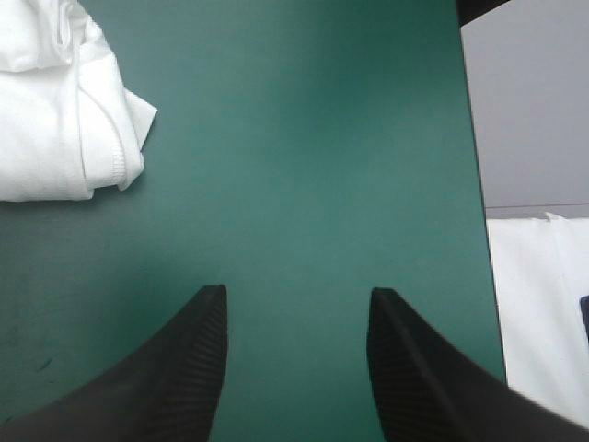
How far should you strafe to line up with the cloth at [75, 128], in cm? left: 12.0cm
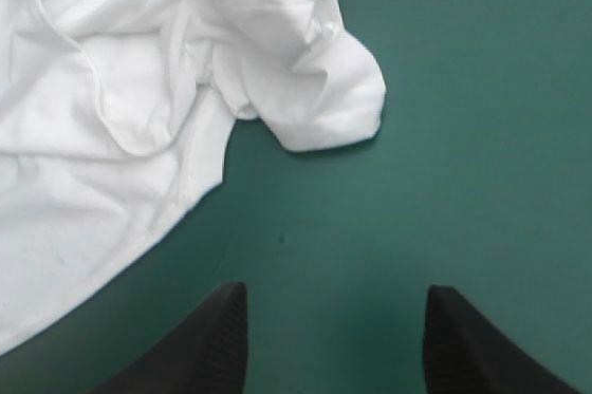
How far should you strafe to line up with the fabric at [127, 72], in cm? left: 13.9cm
